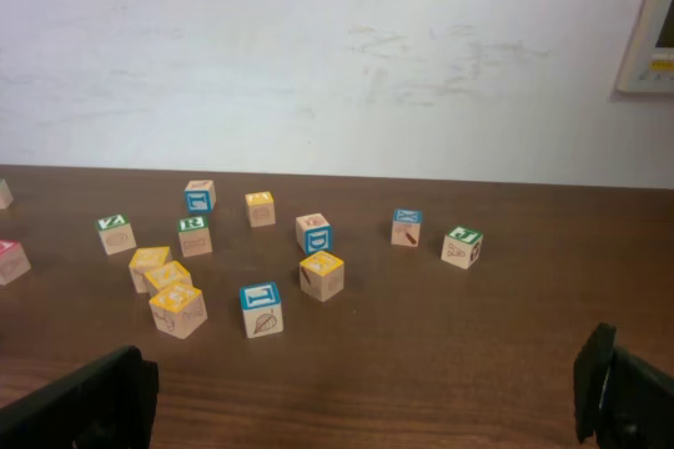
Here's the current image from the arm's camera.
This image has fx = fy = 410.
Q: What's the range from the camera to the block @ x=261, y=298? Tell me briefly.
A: From where the picture was taken, the block @ x=261, y=298 is about 32.8 centimetres away.
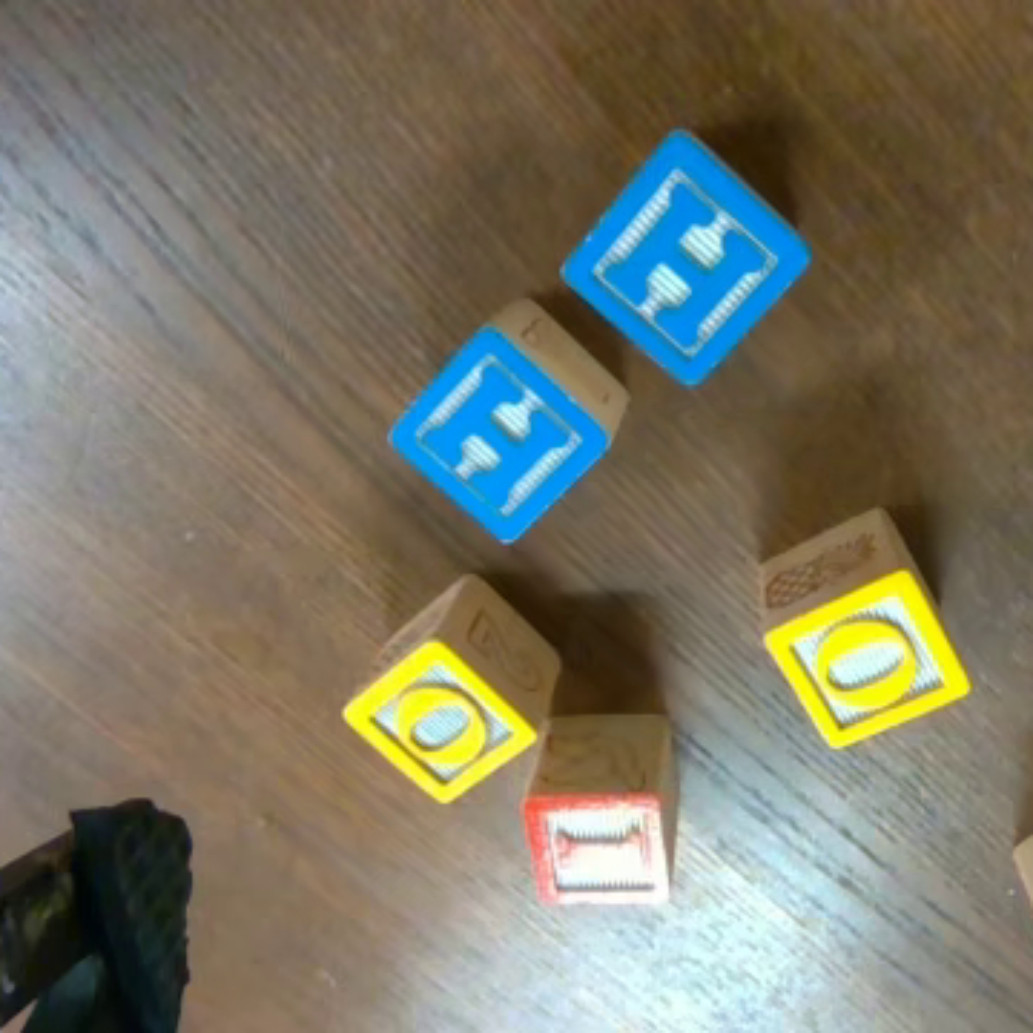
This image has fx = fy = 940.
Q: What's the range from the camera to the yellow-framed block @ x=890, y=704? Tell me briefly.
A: From where the picture was taken, the yellow-framed block @ x=890, y=704 is about 18.0 centimetres away.
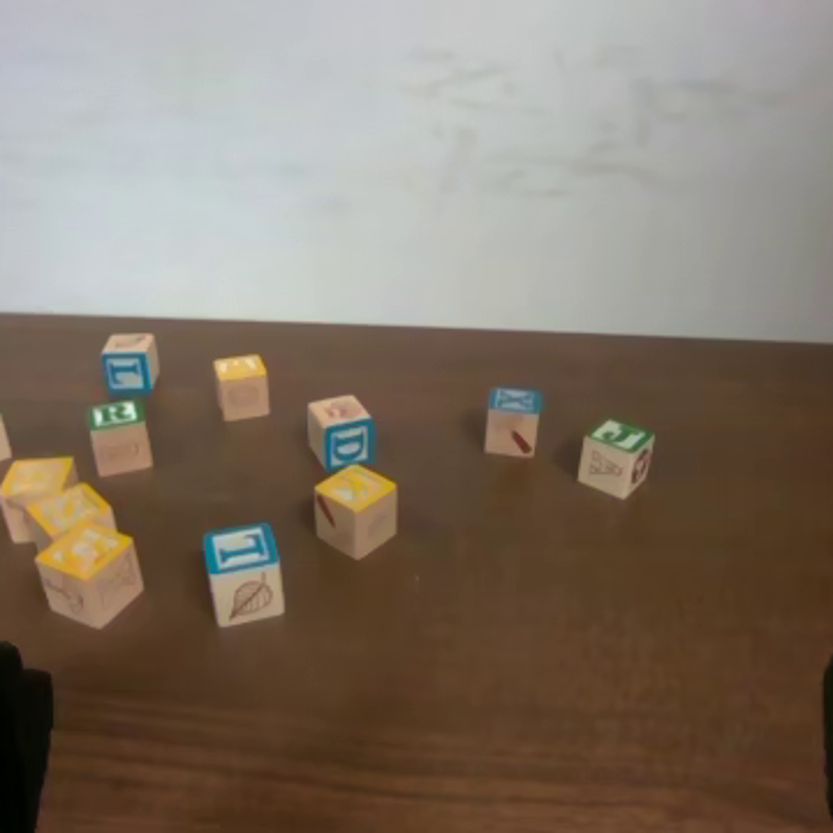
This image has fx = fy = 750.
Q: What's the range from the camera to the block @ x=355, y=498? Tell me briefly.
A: From where the picture was taken, the block @ x=355, y=498 is about 36.4 centimetres away.
